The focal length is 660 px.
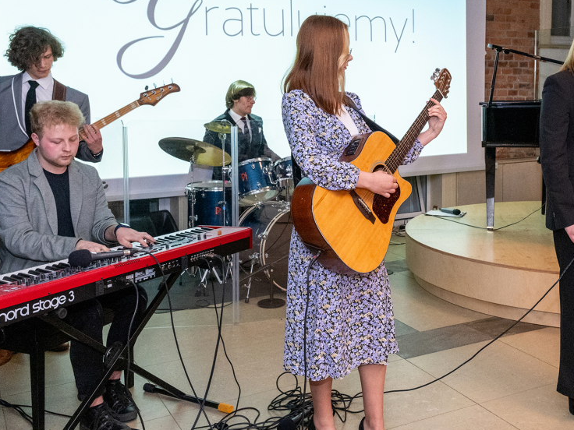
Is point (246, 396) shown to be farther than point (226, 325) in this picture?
No

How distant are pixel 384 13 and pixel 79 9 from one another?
265cm

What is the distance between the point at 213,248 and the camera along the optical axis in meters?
2.59

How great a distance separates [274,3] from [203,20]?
2.04 ft

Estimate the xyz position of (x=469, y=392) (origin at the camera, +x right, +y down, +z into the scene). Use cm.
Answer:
(80, 78, 287)

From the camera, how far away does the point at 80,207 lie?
2.73 m

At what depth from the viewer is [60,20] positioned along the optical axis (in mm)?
4469

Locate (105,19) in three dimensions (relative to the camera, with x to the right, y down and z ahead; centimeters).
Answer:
(-127, -137, 464)

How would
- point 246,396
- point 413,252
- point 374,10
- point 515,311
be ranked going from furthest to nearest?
1. point 374,10
2. point 413,252
3. point 515,311
4. point 246,396

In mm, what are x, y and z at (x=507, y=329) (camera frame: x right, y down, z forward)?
(1139, 594, 3386)

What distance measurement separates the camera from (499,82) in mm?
6916

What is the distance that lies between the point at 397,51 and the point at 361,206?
4091mm

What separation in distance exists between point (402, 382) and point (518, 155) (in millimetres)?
4796

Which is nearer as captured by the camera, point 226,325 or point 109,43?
point 226,325

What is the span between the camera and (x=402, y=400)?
2.81 meters

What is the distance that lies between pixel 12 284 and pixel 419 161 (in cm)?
484

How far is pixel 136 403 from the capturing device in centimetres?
288

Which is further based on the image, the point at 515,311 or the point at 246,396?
the point at 515,311

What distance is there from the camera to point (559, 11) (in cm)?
716

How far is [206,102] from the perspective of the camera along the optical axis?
5.02 m

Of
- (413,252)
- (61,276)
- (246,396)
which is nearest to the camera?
(61,276)

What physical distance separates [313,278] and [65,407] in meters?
1.39

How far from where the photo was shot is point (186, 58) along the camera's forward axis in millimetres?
4941
